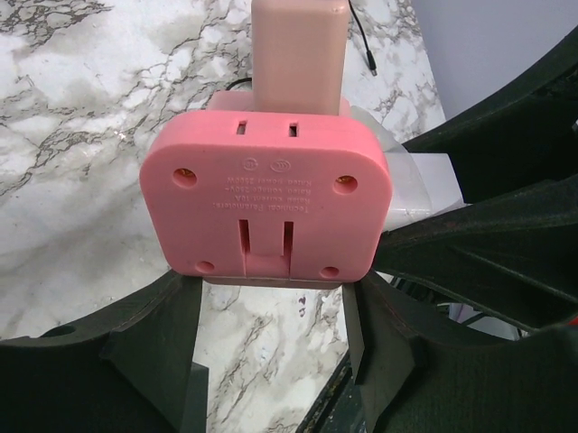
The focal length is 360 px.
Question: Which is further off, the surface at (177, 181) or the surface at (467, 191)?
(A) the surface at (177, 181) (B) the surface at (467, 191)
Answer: (B) the surface at (467, 191)

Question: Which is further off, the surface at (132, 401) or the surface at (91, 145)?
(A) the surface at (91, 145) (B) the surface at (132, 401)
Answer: (A) the surface at (91, 145)

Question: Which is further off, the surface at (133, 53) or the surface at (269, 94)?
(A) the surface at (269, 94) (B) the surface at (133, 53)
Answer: (B) the surface at (133, 53)

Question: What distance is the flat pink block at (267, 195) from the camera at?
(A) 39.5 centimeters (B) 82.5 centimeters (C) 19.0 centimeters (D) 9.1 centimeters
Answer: (D) 9.1 centimeters

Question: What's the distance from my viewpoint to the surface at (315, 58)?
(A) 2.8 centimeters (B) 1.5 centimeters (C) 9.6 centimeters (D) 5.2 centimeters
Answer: (C) 9.6 centimeters

